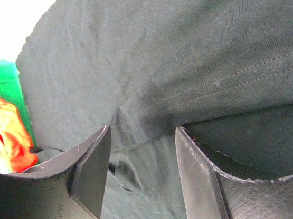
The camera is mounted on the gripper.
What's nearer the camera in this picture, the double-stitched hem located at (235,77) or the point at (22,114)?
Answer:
The double-stitched hem located at (235,77).
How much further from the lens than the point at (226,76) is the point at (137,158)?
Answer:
3.3 in.
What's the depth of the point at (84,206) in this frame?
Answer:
3.3 in.
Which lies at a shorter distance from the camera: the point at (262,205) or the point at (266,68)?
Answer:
The point at (262,205).
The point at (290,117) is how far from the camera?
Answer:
3.9 in.
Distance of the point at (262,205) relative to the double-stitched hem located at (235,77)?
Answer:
3.2 in.
